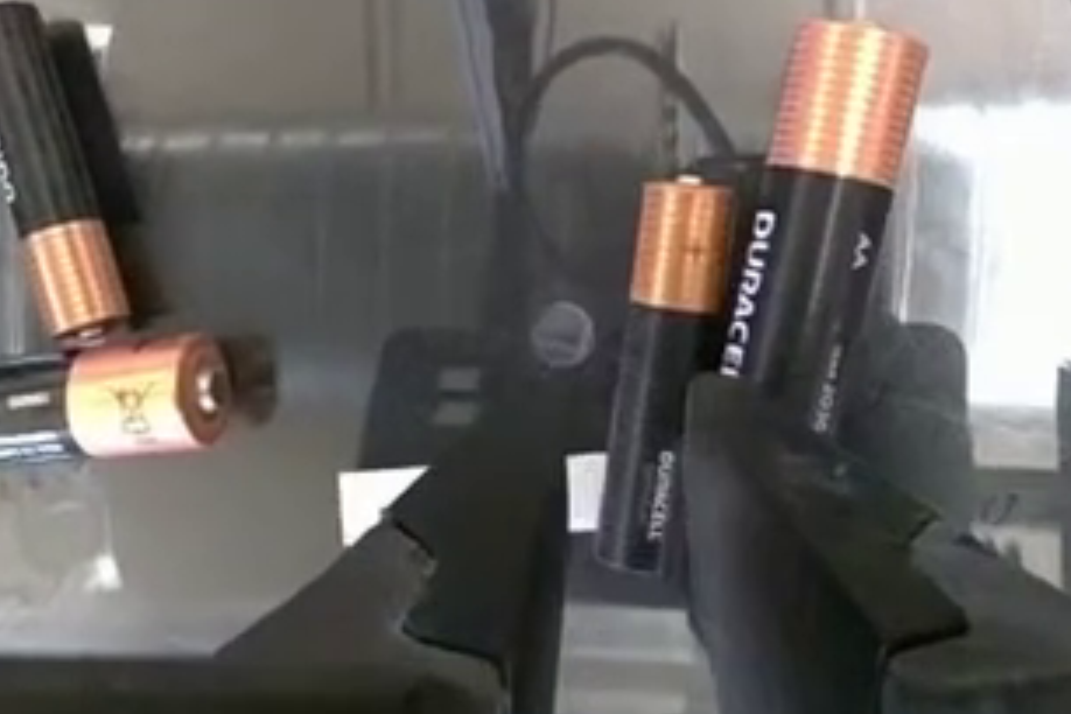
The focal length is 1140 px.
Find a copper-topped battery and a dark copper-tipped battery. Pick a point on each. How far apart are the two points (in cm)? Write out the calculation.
Copper-topped battery: pixel (855, 64), depth ≈ 12.7 cm
Dark copper-tipped battery: pixel (124, 400), depth ≈ 14.5 cm
Difference in the image plane ≈ 9.7 cm
Depth difference = 14.5 − 12.7 = 1.8 cm
Total distance = √(difference in the image plane² + depth difference²) = √(9.7² + 1.8²) = 9.9 cm
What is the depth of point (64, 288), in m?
0.154
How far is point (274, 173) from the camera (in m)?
0.169
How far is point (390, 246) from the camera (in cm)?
16.4
